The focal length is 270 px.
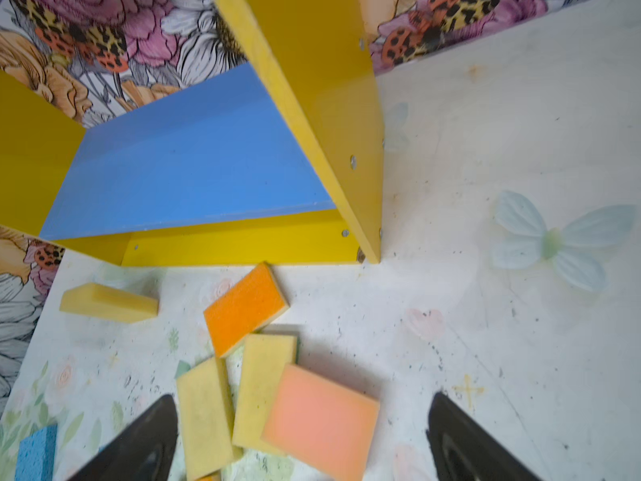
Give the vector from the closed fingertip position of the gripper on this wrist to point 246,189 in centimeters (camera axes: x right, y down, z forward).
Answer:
(-6.4, -9.9, 16.3)

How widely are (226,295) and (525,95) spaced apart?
44.2cm

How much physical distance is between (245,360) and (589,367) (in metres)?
0.333

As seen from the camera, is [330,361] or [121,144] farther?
[121,144]

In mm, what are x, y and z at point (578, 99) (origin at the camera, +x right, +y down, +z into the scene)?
(279, -143, 323)

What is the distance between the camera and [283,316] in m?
0.351

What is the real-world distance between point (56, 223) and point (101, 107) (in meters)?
0.311

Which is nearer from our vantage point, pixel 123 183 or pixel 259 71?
pixel 259 71

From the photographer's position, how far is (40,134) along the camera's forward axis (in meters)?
0.404

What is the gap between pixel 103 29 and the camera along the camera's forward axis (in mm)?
427

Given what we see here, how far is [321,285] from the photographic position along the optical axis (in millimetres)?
347

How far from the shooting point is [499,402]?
0.804 ft

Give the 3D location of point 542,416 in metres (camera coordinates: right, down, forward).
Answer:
(0.185, 0.138, 0.233)

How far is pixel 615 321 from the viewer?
0.241 meters

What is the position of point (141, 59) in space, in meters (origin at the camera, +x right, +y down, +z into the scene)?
(-0.318, -0.298, 0.469)

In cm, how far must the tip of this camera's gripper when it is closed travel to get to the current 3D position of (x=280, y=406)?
20.5

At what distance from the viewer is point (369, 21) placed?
1.348ft

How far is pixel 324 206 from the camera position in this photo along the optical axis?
0.732ft

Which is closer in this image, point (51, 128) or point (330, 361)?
point (330, 361)

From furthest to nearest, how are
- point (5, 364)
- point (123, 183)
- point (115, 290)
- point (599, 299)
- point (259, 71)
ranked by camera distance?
point (5, 364) > point (115, 290) > point (123, 183) > point (599, 299) > point (259, 71)

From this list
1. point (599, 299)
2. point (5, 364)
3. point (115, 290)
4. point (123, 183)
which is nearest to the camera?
point (599, 299)

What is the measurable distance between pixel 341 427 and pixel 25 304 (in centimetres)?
79.7

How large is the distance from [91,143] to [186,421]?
442 mm

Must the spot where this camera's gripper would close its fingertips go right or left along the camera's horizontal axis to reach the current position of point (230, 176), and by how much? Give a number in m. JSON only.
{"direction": "left", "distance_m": 0.084}

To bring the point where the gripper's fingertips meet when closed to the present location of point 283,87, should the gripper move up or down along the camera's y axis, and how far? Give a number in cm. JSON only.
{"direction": "up", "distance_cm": 12.1}

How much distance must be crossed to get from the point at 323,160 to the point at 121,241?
20.56 inches

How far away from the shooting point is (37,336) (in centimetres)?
54.5
